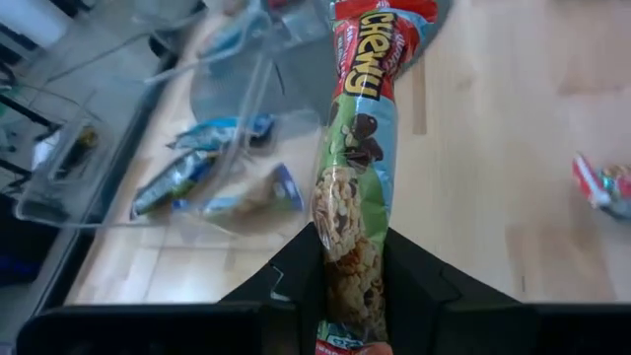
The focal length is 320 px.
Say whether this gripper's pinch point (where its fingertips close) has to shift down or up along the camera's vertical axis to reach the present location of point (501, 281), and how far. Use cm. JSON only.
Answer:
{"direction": "down", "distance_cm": 3.9}

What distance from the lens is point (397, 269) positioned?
0.258 feet

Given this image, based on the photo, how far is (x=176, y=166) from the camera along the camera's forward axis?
0.327 metres

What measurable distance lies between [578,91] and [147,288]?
39.5cm

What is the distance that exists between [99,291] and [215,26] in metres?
0.435

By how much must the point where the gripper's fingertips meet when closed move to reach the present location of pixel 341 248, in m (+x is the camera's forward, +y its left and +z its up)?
(-0.027, 0.004, 0.001)

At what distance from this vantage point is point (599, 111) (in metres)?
0.201

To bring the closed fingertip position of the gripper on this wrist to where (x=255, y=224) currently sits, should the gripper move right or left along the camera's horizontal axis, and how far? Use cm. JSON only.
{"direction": "left", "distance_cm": 6.6}

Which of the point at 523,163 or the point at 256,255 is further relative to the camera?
the point at 256,255

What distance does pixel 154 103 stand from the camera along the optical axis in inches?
19.85

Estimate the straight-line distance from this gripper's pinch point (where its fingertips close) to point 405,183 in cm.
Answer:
14.2

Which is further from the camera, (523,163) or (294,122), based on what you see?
(294,122)

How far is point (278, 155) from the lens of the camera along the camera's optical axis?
0.317 m

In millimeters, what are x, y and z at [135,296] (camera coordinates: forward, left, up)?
(315, 181, -115)

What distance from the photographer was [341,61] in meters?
0.108

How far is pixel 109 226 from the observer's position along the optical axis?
0.394 metres

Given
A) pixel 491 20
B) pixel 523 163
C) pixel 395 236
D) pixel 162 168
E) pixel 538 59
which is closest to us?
pixel 395 236

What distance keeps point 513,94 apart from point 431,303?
229mm

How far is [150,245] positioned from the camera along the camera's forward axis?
342 mm

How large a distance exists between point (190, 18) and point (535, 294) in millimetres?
680

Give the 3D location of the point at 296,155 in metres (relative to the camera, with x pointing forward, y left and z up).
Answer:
(0.306, 0.021, 0.024)

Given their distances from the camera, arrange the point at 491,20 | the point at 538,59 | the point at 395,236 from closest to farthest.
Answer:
the point at 395,236 → the point at 538,59 → the point at 491,20

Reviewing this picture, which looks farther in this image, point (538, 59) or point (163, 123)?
point (163, 123)

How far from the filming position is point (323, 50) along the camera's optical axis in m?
0.363

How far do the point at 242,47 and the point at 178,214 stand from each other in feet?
0.833

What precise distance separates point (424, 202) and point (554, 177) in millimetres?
79

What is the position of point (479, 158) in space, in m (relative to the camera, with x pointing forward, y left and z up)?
(0.223, -0.113, 0.016)
